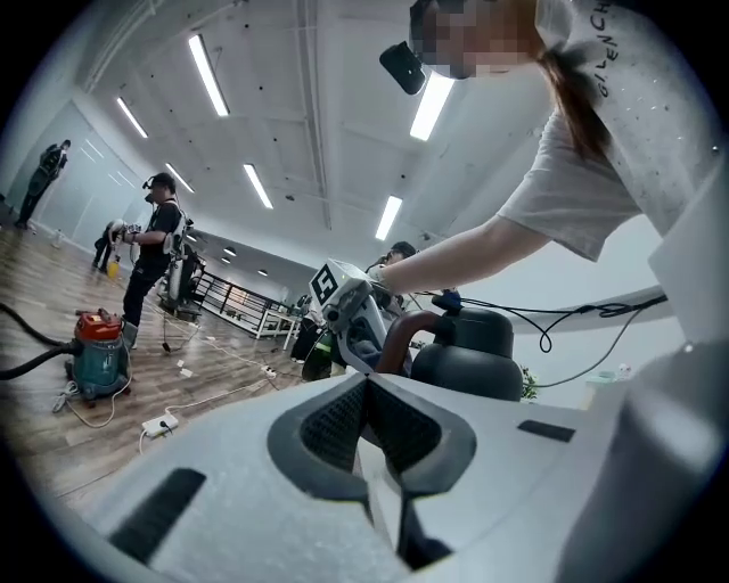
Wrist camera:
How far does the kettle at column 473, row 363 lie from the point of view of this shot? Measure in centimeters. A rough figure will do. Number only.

14

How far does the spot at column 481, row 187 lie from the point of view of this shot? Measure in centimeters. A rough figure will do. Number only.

228

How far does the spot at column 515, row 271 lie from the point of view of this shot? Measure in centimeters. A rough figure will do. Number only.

173

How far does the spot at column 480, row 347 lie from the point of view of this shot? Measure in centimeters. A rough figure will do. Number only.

15

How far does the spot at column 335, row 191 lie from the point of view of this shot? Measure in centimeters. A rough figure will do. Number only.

348

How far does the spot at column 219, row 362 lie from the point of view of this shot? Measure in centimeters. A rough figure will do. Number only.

168

